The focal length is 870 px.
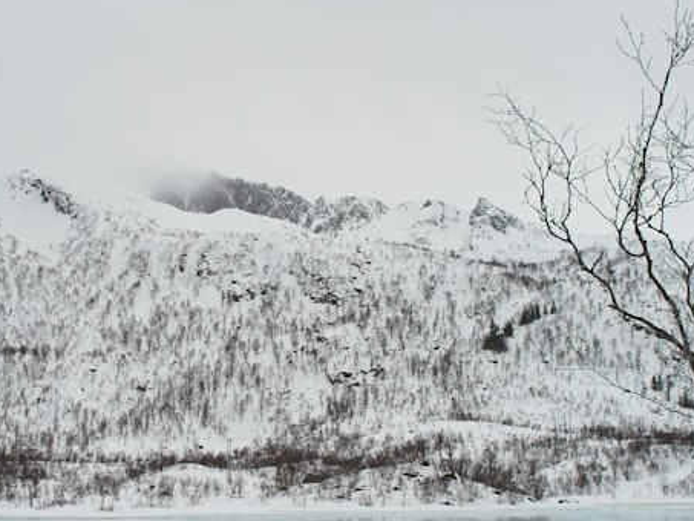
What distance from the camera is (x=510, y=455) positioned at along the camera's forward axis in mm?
81049

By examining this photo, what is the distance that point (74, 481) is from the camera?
72.5 meters

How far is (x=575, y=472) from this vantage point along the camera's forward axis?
7600cm

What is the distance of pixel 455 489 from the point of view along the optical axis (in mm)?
66937

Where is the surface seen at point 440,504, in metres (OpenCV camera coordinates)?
(6.57, 17.68, 64.04)

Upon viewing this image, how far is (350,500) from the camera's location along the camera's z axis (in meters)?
65.9

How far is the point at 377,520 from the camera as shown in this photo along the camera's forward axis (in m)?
51.6

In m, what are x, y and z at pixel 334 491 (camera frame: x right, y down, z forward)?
(-1.13, 18.00, 68.20)

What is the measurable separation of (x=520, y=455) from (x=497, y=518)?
30.6 metres

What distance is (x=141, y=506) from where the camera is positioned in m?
64.2

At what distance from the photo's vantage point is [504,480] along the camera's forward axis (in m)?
70.4

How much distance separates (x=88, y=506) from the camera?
62.7m

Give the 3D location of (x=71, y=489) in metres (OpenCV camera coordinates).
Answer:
(-22.97, 18.99, 70.08)
